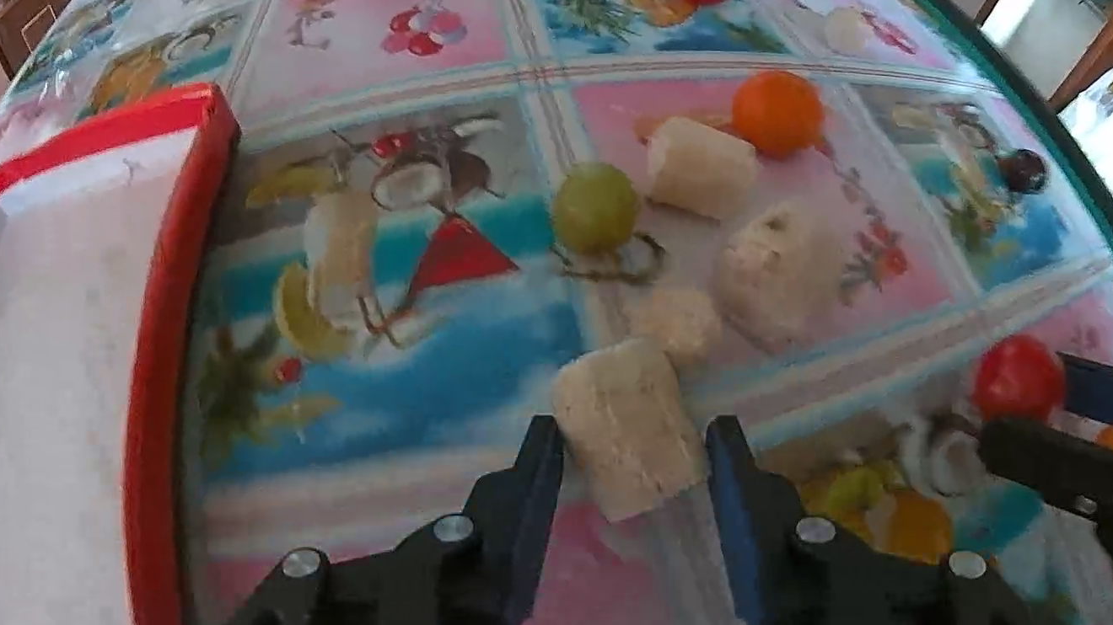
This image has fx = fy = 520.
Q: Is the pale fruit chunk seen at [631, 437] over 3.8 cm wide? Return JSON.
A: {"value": false}
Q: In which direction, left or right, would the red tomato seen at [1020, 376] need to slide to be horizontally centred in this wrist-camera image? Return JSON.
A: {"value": "left"}
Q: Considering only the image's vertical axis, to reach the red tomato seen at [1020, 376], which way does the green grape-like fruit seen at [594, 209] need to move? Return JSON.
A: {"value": "down"}
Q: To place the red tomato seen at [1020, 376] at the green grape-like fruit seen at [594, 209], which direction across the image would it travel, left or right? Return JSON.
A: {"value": "left"}
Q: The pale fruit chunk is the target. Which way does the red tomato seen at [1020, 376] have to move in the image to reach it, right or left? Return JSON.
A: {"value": "left"}
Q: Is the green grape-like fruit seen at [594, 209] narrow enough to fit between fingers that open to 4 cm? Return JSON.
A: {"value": true}
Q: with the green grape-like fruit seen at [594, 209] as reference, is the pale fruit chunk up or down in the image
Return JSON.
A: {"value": "down"}
